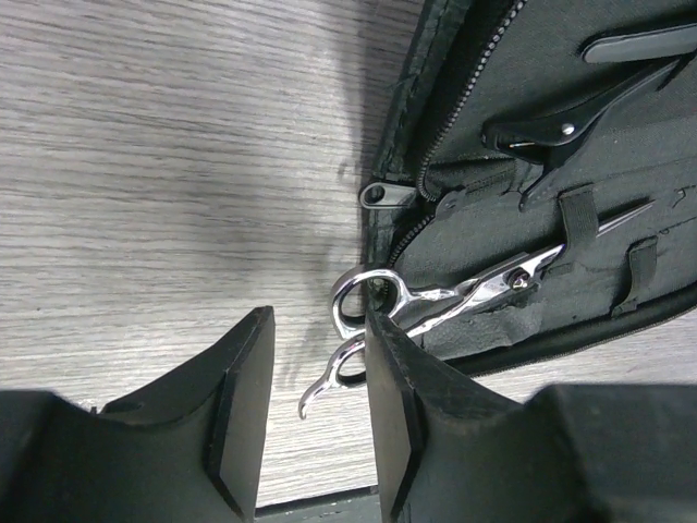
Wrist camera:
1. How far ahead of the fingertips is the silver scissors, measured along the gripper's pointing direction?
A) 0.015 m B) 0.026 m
B) 0.026 m
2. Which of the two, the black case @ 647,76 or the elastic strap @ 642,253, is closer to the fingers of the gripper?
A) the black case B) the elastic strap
A) the black case
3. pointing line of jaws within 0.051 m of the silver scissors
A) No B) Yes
A) No
